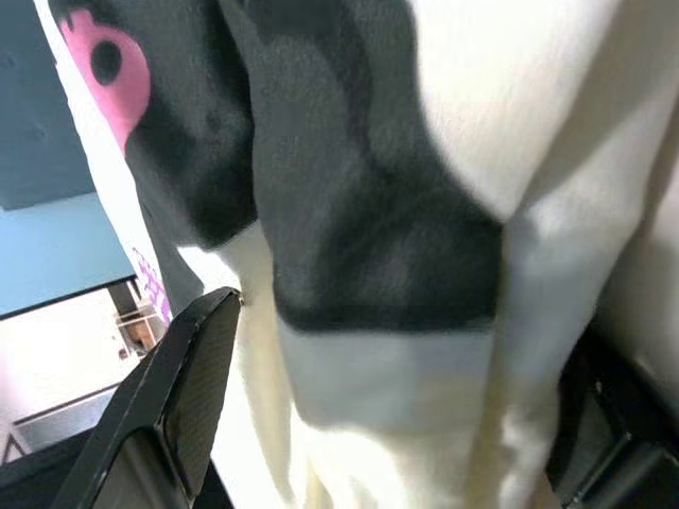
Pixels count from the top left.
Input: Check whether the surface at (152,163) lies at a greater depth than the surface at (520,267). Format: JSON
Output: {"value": true}
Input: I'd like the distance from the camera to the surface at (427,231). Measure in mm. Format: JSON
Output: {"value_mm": 66}
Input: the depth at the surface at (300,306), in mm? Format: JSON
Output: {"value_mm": 75}
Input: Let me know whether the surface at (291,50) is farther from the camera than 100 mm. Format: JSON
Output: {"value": false}
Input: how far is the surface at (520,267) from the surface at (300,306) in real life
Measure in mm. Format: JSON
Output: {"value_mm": 36}
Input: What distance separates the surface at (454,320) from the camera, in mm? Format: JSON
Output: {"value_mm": 68}
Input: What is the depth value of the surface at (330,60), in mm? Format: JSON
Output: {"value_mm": 61}
